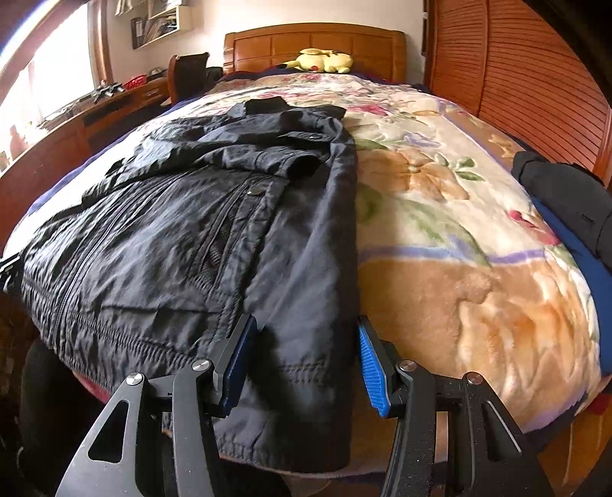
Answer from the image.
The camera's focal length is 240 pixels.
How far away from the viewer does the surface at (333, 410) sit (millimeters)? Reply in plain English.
From where the picture was taken, the surface at (333, 410) is about 91 millimeters away.
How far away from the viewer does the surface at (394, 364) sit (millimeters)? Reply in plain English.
From where the picture was taken, the surface at (394, 364) is about 78 millimeters away.
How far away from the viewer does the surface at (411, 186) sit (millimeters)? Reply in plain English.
From where the picture was taken, the surface at (411, 186) is about 282 millimeters away.
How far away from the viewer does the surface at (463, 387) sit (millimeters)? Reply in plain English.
From where the picture was taken, the surface at (463, 387) is about 63 millimeters away.
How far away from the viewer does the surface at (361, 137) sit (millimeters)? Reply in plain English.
From where the picture was taken, the surface at (361, 137) is about 425 millimeters away.
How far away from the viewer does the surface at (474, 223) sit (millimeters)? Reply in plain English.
From where the picture was taken, the surface at (474, 223) is about 230 millimeters away.
